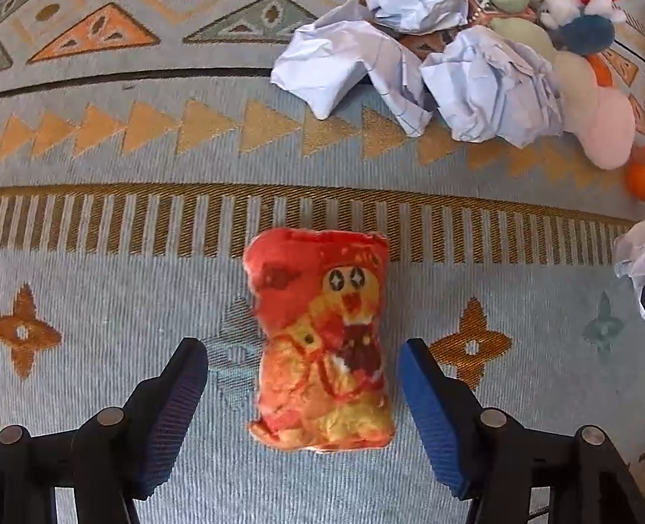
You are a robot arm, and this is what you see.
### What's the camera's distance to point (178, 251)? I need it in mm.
136 mm.

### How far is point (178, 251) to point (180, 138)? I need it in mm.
50 mm.

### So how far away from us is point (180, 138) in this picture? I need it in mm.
142 mm.

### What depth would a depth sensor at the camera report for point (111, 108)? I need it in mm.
139 mm.

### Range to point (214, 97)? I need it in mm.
147 mm.

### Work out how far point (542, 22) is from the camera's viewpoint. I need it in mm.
156 mm.

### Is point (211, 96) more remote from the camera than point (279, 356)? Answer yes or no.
Yes.

